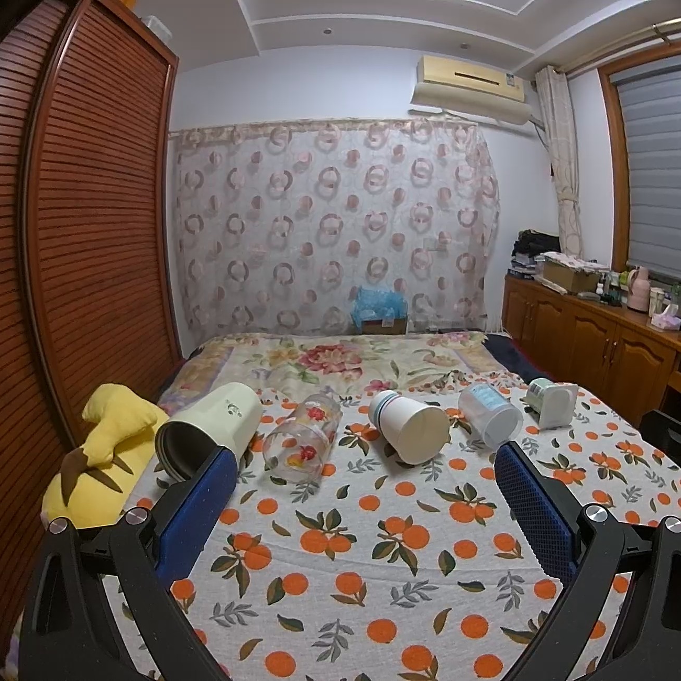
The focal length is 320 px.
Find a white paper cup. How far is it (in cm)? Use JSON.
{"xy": [415, 429], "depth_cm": 33.2}
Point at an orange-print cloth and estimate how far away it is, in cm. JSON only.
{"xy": [386, 568], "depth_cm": 22.2}
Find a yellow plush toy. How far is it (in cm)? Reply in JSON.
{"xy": [124, 445], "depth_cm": 46.9}
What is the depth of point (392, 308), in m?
2.162
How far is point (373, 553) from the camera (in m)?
0.238
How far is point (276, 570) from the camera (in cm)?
21.6
